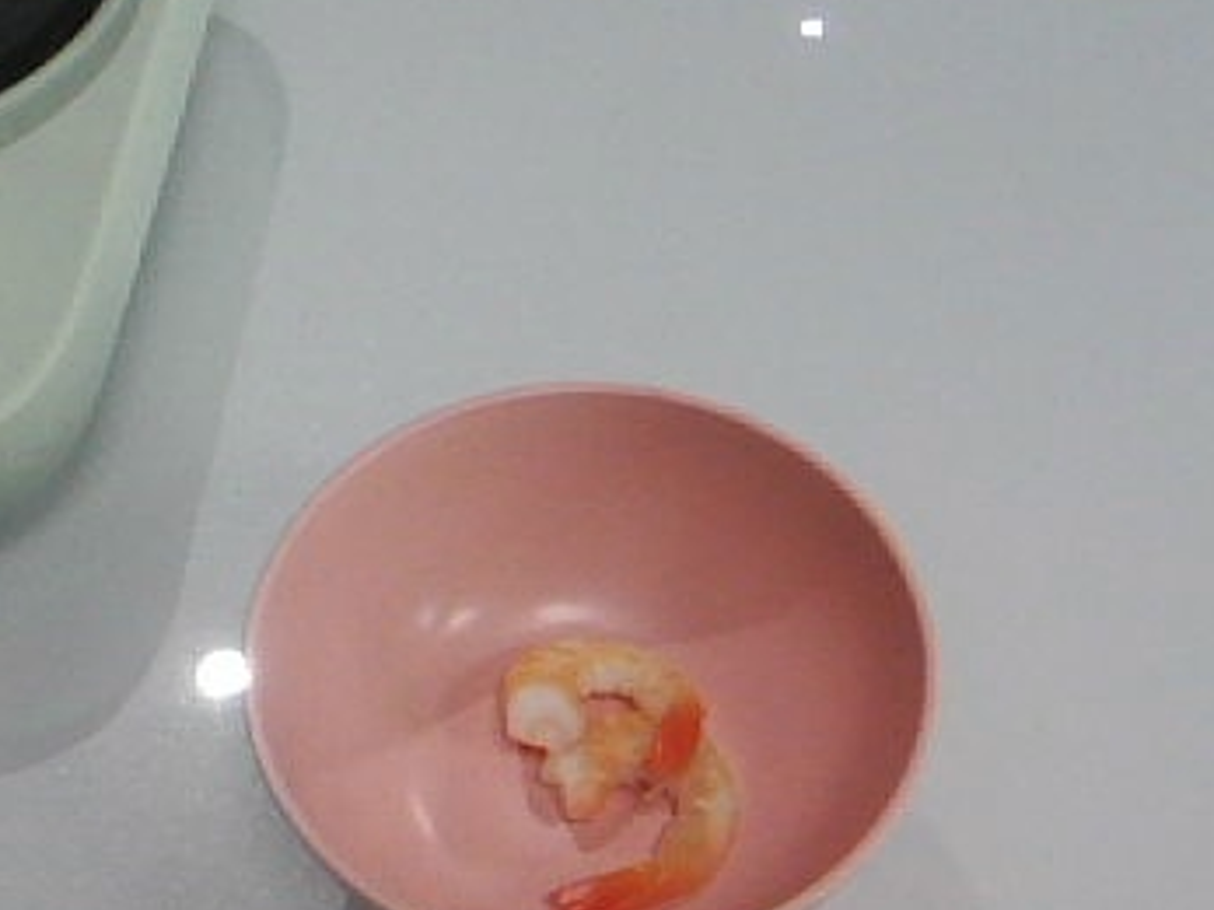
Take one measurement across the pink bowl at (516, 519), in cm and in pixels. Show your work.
Real size ≈ 13.2 cm
Edge pixels: (253, 677), (932, 677)
Size in the image = 932 − 253 = 679 px
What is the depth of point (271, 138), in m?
0.498
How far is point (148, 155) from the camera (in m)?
0.421
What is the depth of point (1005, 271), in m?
0.477
